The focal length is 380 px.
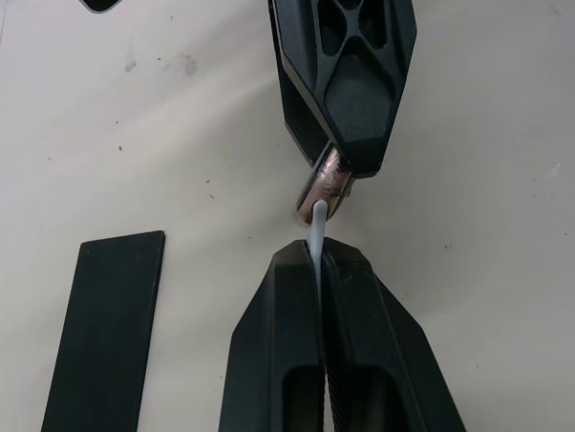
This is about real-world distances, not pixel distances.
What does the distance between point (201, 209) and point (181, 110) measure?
77mm

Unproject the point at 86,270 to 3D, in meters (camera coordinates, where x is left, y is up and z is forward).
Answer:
(0.117, -0.032, 0.215)

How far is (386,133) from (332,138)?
0.038ft

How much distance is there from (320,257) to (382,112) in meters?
0.03

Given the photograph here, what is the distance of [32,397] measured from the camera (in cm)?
19.7

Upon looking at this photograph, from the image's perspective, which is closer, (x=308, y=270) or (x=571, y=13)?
(x=308, y=270)

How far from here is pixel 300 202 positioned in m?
0.10

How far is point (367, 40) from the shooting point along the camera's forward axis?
0.272 ft

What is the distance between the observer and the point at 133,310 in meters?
0.19

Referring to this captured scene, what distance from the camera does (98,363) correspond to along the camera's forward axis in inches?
7.22

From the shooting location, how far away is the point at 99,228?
22.8 cm

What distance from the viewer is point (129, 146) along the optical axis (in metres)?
0.25

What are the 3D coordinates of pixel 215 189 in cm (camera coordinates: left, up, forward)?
(3.8, 1.4, 19.9)

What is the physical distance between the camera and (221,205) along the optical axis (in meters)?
0.19

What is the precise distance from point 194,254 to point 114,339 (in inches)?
2.28

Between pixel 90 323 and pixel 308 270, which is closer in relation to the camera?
pixel 308 270

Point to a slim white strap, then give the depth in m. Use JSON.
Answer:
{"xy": [317, 238], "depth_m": 0.088}

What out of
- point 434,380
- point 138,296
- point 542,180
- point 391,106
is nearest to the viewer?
point 434,380
